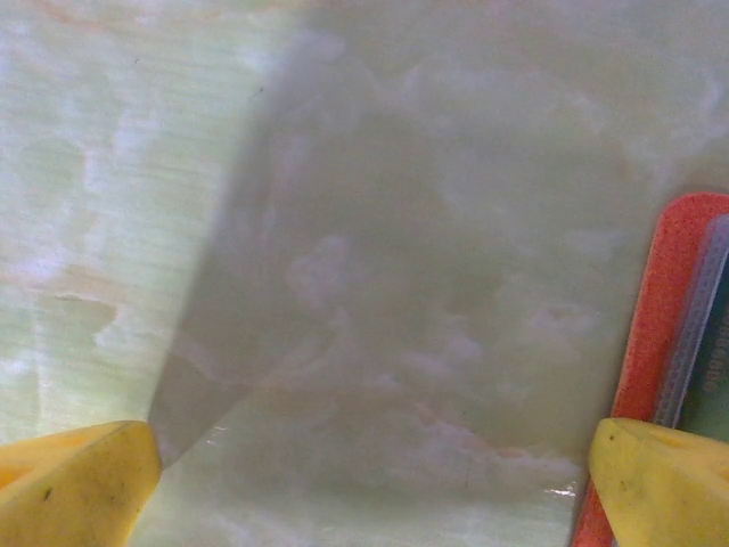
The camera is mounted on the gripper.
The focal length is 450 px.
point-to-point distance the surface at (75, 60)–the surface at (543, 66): 0.089 m
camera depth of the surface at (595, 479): 0.092 m
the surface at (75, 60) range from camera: 0.083 m
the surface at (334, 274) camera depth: 0.089 m
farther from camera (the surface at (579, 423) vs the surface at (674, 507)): the surface at (579, 423)
